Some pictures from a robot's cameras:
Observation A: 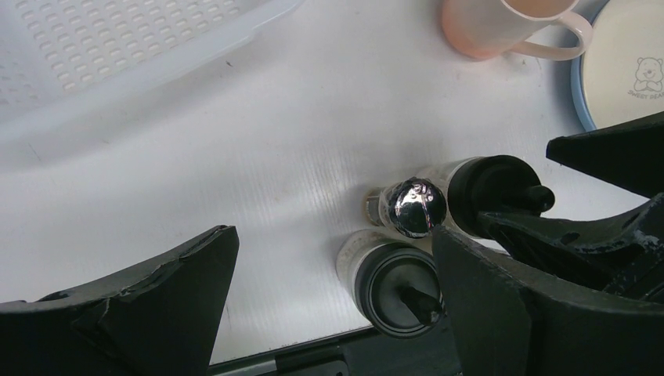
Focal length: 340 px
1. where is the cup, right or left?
right
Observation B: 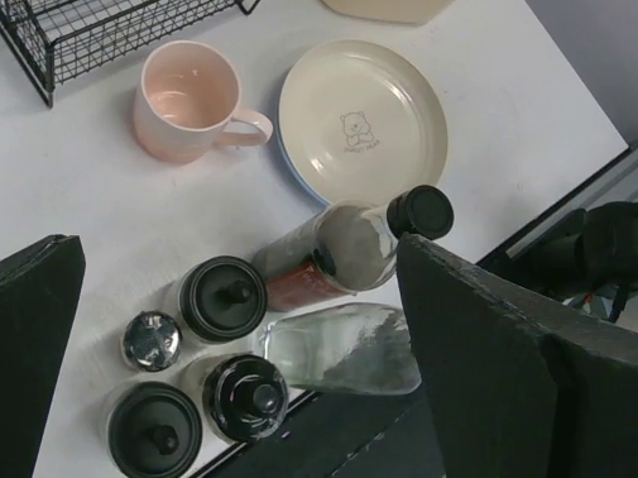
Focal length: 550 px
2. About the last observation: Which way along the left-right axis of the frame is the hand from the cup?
right
